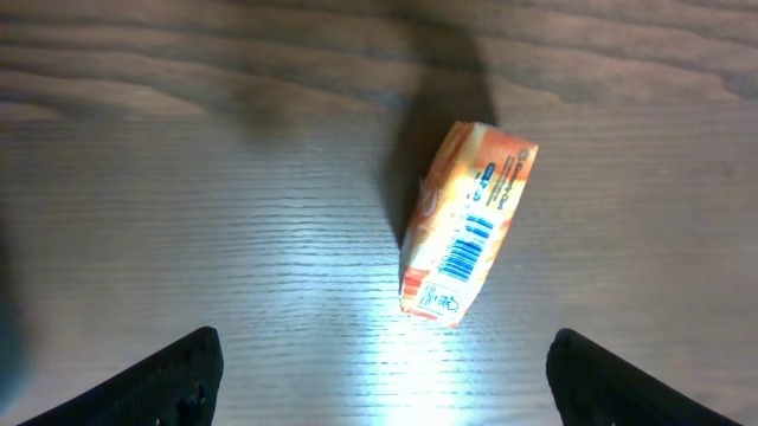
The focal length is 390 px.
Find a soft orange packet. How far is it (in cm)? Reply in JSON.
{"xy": [475, 182], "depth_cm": 13.3}
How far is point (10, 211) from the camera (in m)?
0.171
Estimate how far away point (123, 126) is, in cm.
16.5
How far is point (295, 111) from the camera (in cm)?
17.0
